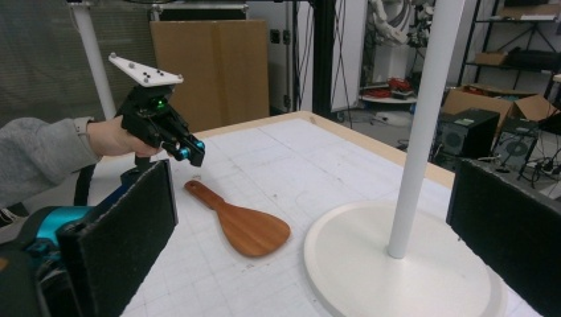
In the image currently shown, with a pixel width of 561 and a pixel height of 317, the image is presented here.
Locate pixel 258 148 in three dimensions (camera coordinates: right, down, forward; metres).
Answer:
(-0.047, -0.020, 0.627)

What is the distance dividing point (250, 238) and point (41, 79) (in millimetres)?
3109

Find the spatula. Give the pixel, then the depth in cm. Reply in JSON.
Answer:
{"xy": [252, 231], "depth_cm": 37.1}

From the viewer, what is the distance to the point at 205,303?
0.942 ft

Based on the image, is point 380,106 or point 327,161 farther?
point 380,106

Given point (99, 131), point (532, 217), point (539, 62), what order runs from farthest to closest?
point (539, 62) → point (99, 131) → point (532, 217)

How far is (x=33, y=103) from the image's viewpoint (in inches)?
100.86

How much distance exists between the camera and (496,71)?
3172mm

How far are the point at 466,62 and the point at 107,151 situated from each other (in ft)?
12.588

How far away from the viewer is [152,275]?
0.321 m

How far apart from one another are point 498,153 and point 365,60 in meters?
2.187

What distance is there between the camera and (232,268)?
1.070 feet

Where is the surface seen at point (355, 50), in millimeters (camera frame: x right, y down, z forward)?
(687, -982, 2626)

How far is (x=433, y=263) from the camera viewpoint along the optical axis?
12.12 inches

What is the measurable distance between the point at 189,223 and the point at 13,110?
3090mm

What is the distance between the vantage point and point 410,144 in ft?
0.860

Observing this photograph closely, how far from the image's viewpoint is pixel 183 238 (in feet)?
1.228

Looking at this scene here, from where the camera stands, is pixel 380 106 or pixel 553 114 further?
pixel 380 106
